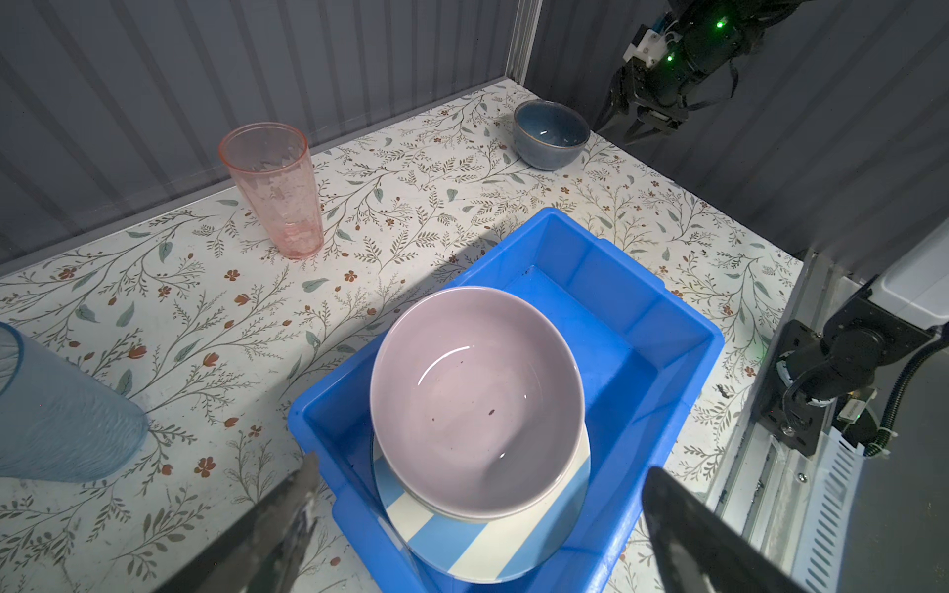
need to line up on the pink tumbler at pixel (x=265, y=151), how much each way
23.7 cm to the left; 5.5 cm up
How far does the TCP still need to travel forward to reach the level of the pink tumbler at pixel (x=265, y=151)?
35.5 cm
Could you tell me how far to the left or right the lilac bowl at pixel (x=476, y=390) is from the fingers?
0.4 cm to the right
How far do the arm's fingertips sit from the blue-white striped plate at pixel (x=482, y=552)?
22.3 cm
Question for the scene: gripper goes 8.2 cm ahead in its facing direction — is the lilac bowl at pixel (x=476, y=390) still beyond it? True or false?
true
